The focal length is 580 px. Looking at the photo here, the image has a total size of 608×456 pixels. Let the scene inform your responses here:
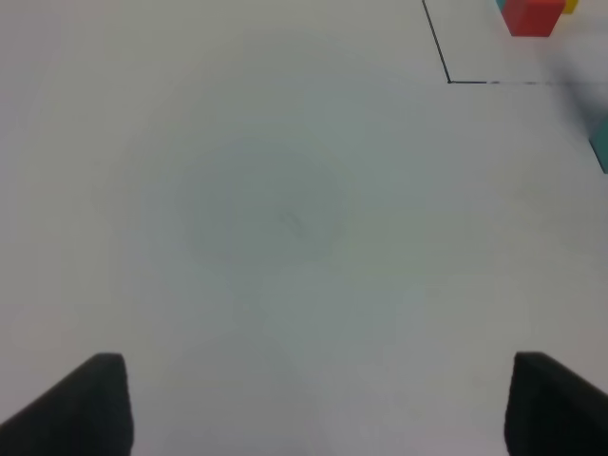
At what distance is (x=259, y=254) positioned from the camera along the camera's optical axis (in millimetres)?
353

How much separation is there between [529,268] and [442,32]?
8.84 inches

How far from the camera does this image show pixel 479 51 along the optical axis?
0.472 m

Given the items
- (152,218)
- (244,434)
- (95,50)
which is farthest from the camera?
(95,50)

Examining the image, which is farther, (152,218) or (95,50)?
(95,50)

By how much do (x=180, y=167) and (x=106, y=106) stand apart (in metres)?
0.078

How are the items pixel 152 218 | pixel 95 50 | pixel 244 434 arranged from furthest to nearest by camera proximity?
pixel 95 50 → pixel 152 218 → pixel 244 434

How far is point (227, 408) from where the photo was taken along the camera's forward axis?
0.985 ft

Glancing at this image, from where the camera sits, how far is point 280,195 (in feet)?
1.244

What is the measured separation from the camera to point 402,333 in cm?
32.9

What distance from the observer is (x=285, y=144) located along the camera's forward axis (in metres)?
0.404

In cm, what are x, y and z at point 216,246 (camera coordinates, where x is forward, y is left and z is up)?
(35.4, 5.3, -1.3)

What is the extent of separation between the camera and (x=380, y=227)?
14.54 inches

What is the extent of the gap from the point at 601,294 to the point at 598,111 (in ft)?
0.532

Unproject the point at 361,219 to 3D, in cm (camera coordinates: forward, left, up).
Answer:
(37.2, -3.8, 0.3)

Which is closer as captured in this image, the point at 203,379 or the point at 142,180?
the point at 203,379

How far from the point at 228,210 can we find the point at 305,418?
0.139 meters

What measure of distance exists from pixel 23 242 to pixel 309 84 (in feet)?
0.745

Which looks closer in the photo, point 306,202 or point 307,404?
point 307,404

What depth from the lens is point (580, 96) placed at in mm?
450

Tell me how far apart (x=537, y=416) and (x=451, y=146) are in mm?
326

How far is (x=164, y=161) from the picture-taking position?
1.278 feet

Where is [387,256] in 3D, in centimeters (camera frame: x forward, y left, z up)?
(35.8, -5.2, -1.9)
